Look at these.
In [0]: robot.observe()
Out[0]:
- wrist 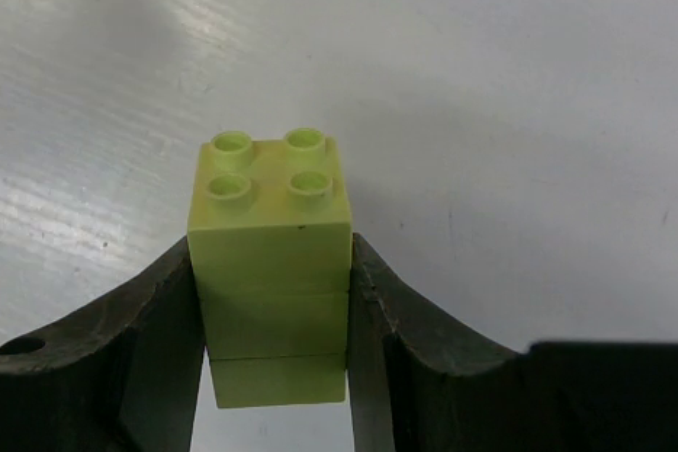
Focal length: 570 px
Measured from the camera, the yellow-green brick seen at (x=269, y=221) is 4.5 inches away.
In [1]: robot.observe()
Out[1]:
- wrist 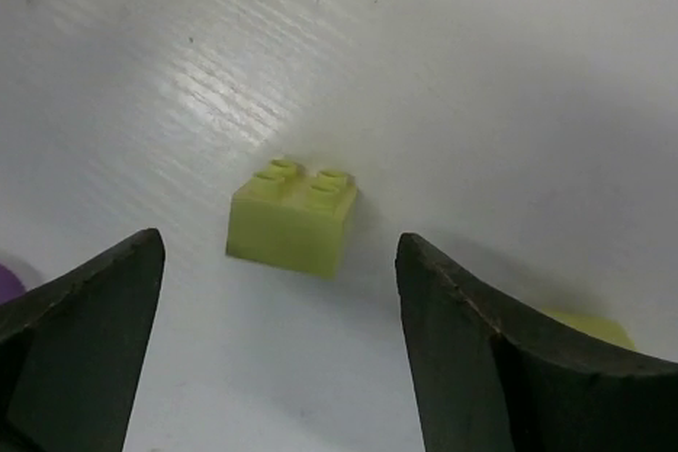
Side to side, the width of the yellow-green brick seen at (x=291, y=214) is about 1.3 inches.
